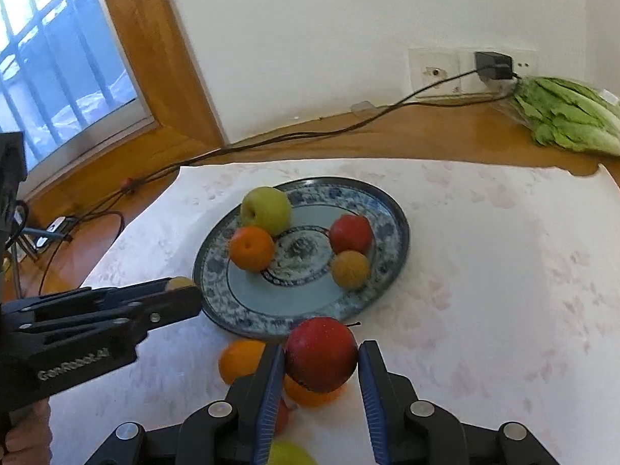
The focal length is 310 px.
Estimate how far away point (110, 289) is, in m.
0.17
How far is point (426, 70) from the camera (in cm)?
41.8
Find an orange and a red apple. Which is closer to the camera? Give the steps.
Orange: at (250, 244), depth ~ 22.8 cm
Red apple: at (321, 349), depth ~ 11.3 cm
Compare the depths: 11.3 < 22.8
Closer to the camera: red apple
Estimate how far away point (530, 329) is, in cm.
16.7
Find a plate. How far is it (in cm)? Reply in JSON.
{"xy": [261, 306], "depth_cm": 22.4}
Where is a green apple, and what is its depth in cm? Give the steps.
Location: (264, 207)
Opposite edges: (242, 201), (290, 217)
Span in pixels = sqrt((290 - 242)**2 + (217 - 201)**2) = 51 px
Actual span ~ 4.3 cm
Distance from the camera = focal length * actual span / span in pixels = 310 * 4.3 / 51 = 26.1 cm
